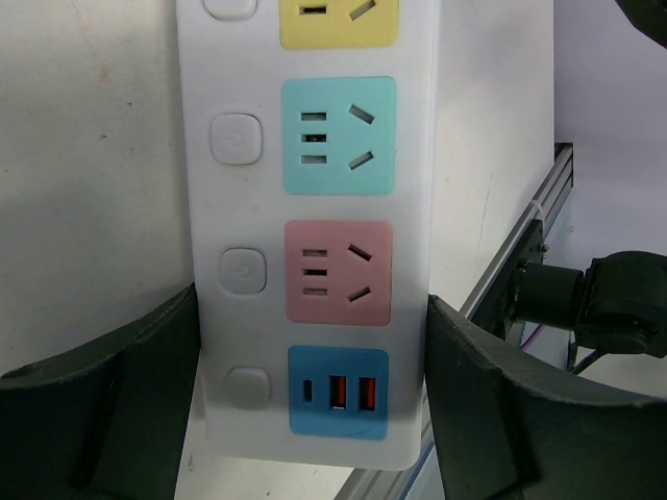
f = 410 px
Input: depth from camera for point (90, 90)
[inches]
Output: 5in
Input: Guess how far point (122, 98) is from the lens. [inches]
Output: 5in
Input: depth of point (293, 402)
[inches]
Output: 5in
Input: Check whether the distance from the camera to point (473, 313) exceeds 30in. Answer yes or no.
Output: no
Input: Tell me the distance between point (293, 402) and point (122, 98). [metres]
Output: 0.11m
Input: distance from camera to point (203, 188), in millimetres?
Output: 124mm
